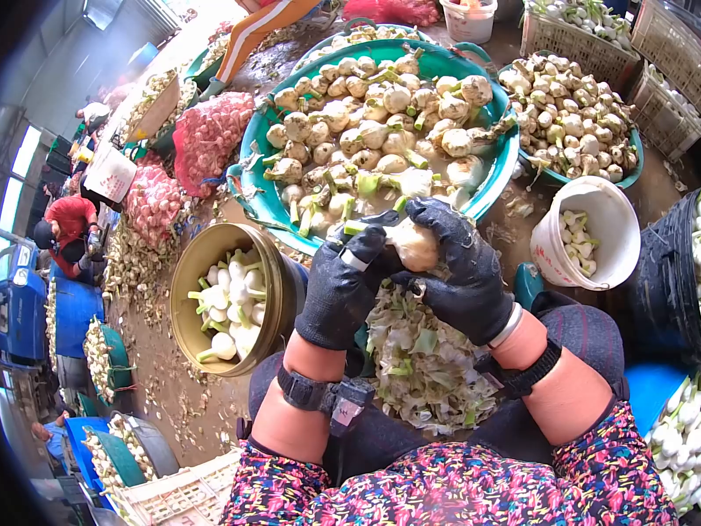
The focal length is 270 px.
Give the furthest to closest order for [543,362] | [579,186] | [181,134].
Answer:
[181,134] > [579,186] > [543,362]

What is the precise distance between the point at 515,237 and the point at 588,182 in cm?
28.2

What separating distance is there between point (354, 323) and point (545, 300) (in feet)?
1.519

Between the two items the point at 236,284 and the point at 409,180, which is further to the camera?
the point at 236,284

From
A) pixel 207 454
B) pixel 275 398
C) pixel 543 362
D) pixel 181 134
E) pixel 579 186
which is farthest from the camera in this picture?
pixel 181 134

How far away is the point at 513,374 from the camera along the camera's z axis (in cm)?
21.2

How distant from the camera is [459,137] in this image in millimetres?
386

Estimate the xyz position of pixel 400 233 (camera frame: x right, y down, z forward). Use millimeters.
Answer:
(46, -27, 247)

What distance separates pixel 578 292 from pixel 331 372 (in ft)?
2.501

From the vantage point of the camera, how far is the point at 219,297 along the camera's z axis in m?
0.533

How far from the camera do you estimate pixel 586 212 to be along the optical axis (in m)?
0.527

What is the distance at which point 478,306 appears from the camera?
206 mm

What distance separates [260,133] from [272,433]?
1.880 feet

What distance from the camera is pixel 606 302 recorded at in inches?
19.52

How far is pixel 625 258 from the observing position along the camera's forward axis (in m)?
0.383

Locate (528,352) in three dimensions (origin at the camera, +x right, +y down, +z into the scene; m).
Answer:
(0.158, 0.082, 0.195)

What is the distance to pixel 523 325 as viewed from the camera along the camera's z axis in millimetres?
209

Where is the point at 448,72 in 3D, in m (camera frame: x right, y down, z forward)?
(0.208, -0.432, 0.466)

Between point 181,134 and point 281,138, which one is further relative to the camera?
point 181,134

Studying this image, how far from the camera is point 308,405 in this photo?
0.815 ft

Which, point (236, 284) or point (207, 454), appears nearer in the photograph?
point (236, 284)

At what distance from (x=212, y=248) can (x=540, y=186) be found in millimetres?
929

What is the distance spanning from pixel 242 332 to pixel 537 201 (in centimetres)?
87.0
